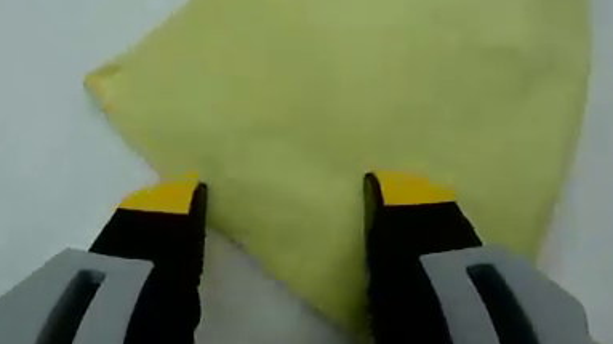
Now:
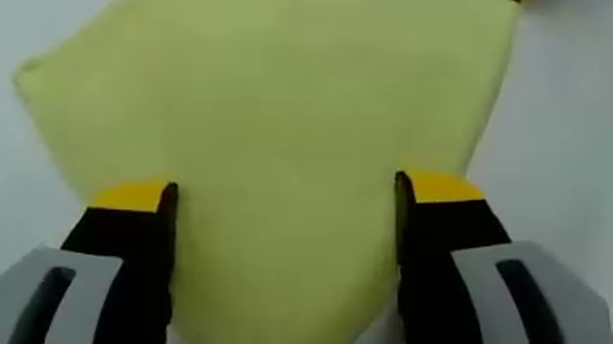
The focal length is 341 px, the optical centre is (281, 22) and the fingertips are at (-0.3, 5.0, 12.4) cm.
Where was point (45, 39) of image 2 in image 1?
[117, 39]
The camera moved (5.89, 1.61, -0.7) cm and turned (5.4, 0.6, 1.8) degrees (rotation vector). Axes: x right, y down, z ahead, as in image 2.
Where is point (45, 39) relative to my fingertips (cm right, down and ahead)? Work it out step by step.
Same point in image 1: (117, 39)
Lens distortion: too large to triangulate
Depth by eye ≈ 19.3 cm
Right of the camera ≈ -16.2 cm
Down from the camera ≈ 1.1 cm
From the fingertips = (right, down, depth) - fingertips = (-16.2, 1.1, 19.3) - (-0.3, 5.0, 12.4) = (-15.9, -3.9, 6.9) cm
Between the fingers? no
